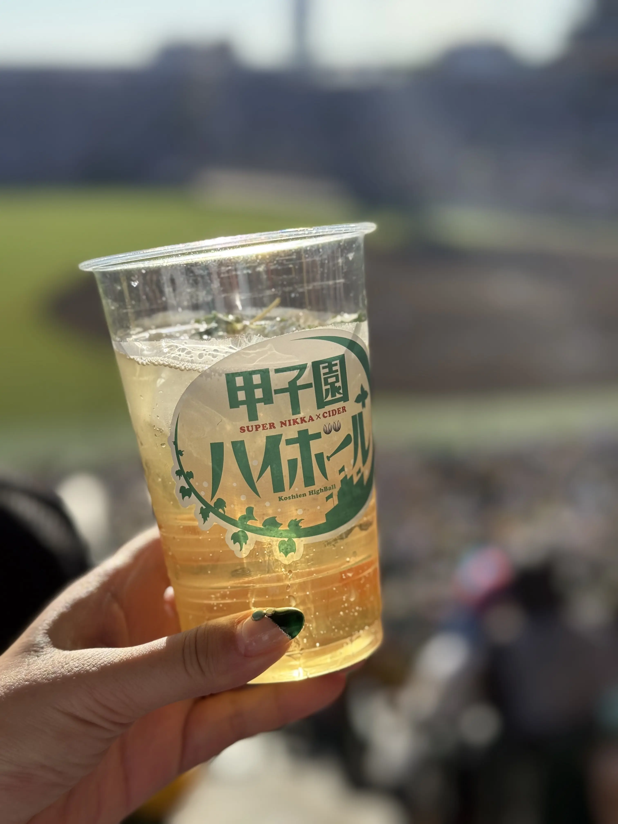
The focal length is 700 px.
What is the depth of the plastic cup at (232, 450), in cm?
20.6
